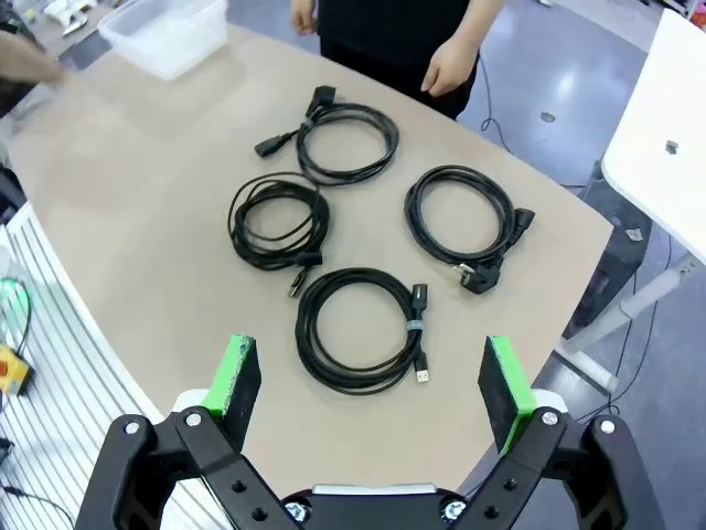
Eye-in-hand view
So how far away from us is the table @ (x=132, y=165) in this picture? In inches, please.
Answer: 24.0 in
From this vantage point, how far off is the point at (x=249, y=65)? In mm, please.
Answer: 698 mm
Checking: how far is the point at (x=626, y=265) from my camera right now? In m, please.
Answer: 1.006 m
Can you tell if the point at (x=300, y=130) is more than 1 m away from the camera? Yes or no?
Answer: no
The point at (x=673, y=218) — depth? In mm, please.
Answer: 519 mm
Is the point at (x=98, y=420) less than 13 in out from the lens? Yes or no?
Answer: no
